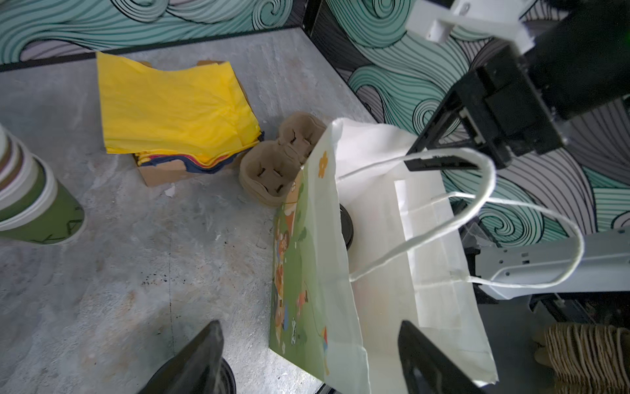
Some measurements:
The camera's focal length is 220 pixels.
Side offset from my fingertips to the green cup at (51, 222)? left by 30.8 centimetres
How far forward along the gripper's axis does the green cup at (51, 222) sit relative to the gripper's fingertips? 16.0 centimetres
